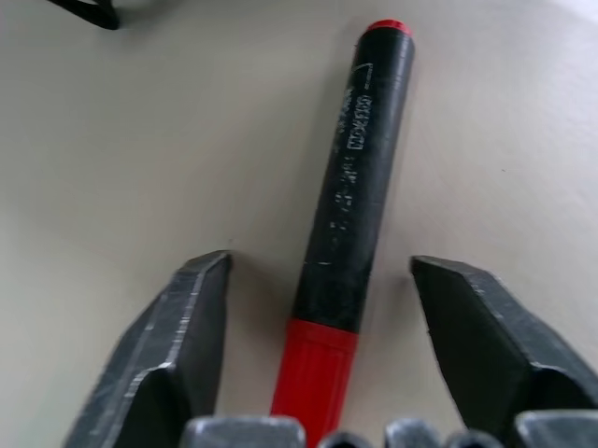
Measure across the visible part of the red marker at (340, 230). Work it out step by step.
Real span ≈ 1.7 cm
Edges: (313, 225), (378, 238)
Span in pixels = sqrt((378 - 313)^2 + (238 - 225)^2) = 66 px
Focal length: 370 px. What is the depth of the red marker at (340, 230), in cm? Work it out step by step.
Depth = focal length * real span / span in pixels = 370 * 1.7 / 66 = 9.5 cm
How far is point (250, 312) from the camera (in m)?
0.104
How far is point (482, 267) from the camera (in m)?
0.103
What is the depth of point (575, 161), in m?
0.111
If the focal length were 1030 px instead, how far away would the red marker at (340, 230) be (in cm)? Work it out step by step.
Depth = focal length * real span / span in pixels = 1030 * 1.7 / 66 = 26.5 cm
